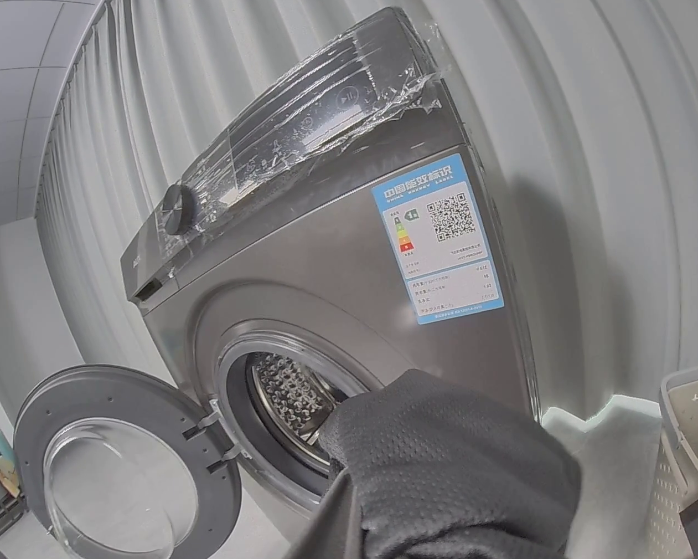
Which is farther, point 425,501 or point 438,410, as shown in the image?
point 438,410

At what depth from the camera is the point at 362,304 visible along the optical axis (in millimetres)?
246

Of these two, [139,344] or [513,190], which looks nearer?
[513,190]

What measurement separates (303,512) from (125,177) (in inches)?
67.22

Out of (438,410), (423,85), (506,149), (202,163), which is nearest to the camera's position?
(438,410)

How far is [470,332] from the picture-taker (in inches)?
8.09

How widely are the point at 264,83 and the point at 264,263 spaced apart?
2.694 ft

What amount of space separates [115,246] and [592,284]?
2294mm

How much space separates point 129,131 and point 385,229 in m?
1.689

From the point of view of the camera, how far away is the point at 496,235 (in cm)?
18.4

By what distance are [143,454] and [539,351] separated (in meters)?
0.995

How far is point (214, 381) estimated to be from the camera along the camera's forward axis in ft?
1.457

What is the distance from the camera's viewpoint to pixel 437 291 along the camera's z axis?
21.1 centimetres

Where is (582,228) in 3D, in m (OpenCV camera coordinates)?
(0.554, -0.139, 0.565)

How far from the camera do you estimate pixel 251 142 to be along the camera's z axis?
252 mm

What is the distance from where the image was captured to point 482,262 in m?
0.190

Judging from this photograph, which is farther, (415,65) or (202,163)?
(202,163)

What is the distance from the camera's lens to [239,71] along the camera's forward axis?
0.884m

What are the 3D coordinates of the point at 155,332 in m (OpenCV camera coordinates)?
(-0.366, 0.090, 0.483)

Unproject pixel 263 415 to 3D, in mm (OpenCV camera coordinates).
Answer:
(-166, 253, 498)

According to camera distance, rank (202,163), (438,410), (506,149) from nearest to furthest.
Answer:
(438,410)
(202,163)
(506,149)

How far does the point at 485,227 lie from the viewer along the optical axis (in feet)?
0.609

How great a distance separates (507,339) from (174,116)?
4.544 feet
